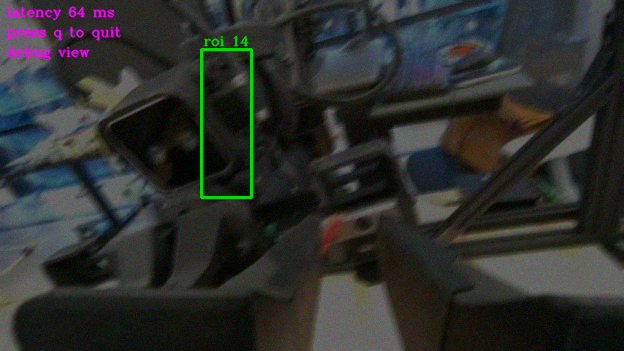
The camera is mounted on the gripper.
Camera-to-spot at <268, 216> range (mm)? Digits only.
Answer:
147
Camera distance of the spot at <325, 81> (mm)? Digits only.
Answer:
815
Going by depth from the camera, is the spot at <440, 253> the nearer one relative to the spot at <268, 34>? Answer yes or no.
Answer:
yes
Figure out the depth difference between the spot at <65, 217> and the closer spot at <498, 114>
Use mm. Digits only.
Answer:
2144
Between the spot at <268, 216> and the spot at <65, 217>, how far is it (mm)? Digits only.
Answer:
3978
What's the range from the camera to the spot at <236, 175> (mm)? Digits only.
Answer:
156
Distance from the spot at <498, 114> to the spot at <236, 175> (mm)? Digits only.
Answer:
1129
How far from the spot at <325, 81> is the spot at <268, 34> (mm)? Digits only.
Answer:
645
